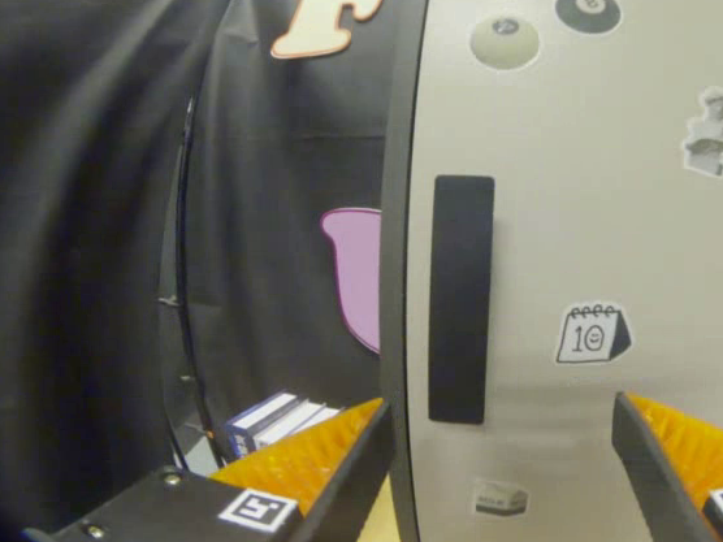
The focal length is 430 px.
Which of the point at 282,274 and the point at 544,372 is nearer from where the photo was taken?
the point at 544,372

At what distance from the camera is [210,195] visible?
795 mm

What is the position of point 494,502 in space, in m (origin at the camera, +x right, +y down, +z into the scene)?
(0.074, 0.183, 0.241)

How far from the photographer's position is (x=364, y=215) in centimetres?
70.1

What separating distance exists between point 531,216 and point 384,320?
0.347ft

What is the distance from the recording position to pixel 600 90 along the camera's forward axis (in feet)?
0.605

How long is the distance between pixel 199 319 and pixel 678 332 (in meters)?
0.813

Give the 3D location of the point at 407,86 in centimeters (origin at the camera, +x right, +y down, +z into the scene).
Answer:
(2.0, -12.1, 22.4)

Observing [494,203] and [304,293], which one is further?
[304,293]

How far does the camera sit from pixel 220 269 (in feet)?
2.628

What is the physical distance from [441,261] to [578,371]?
104 mm

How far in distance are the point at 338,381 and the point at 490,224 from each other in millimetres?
614

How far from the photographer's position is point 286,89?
0.745 meters

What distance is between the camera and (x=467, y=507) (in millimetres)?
249

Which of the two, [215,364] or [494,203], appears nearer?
[494,203]

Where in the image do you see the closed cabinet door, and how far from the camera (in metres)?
(691, 247), 0.177 metres

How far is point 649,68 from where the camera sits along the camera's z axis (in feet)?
0.561

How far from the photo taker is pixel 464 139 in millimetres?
215
